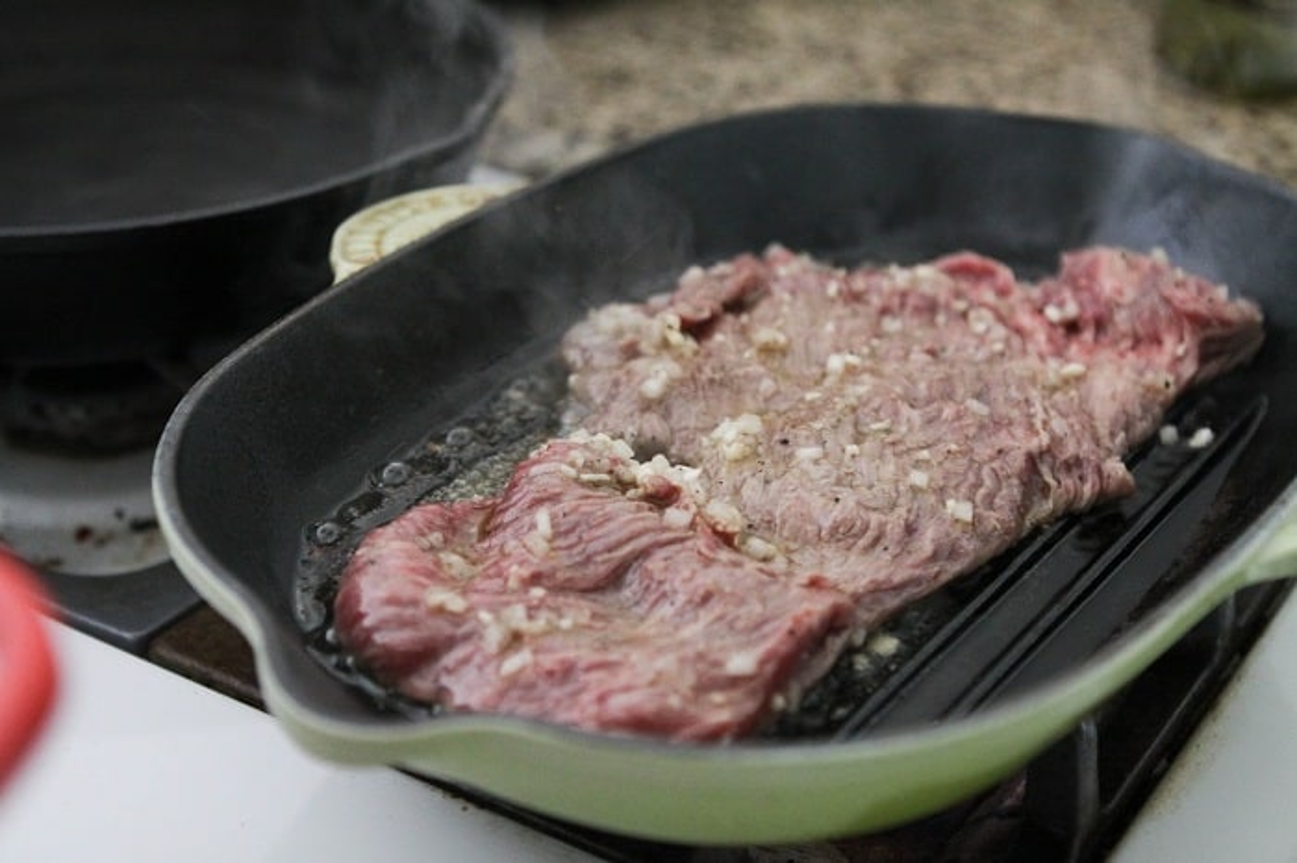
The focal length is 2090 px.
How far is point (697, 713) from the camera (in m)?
0.408
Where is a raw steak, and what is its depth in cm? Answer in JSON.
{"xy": [780, 478], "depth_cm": 48.3}
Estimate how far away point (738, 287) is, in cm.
56.2
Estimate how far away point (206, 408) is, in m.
0.453
